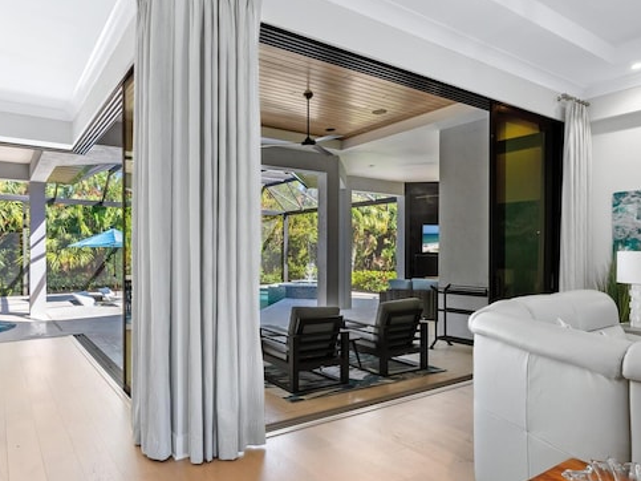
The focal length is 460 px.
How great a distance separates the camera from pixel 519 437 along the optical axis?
206 centimetres

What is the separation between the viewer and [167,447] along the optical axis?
8.50 ft

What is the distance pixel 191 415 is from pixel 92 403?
147cm

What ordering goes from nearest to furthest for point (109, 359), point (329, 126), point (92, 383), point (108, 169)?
point (92, 383)
point (109, 359)
point (329, 126)
point (108, 169)

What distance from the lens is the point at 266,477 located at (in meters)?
2.46

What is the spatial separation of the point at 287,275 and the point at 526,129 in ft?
25.5

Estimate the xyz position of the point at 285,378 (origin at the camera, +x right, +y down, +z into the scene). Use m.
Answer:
(-0.34, 1.33, 4.44)

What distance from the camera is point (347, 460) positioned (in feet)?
8.86

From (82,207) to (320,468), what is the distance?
34.3ft

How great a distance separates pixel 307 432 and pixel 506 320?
160 cm

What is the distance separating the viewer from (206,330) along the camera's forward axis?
263 cm

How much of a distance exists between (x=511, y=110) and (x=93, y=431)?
4897mm

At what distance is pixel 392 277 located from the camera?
1401cm

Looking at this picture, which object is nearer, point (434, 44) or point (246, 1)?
point (246, 1)

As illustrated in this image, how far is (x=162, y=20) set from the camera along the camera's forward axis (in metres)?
2.68

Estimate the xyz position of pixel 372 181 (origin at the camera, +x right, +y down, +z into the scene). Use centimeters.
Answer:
(120, -139, 1114)

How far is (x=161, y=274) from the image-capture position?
2616mm

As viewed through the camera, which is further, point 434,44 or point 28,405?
point 434,44

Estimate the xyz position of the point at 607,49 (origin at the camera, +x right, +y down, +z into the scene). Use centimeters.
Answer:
(288, -192, 497)

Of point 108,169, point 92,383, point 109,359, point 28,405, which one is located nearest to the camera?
point 28,405

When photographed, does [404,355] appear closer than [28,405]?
No

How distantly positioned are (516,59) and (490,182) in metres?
1.24

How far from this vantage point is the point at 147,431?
8.55ft
